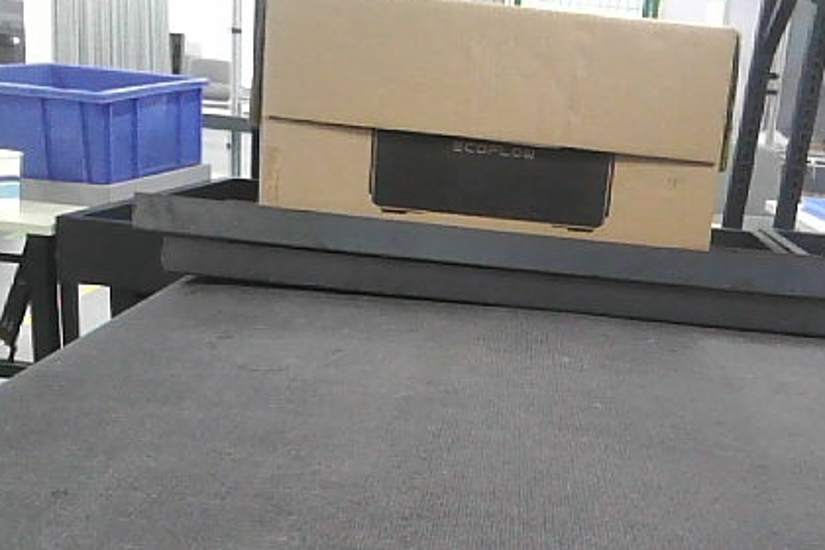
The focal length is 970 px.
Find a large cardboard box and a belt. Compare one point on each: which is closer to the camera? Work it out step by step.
Large cardboard box: at (503, 110), depth: about 94.4 cm
Belt: at (678, 466), depth: about 62.3 cm
Depths: 62.3 < 94.4
Closer to the camera: belt
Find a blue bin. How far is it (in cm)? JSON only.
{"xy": [61, 124], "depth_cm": 146.8}
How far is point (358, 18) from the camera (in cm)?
92.8
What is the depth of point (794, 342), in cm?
94.7
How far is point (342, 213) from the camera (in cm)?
96.8
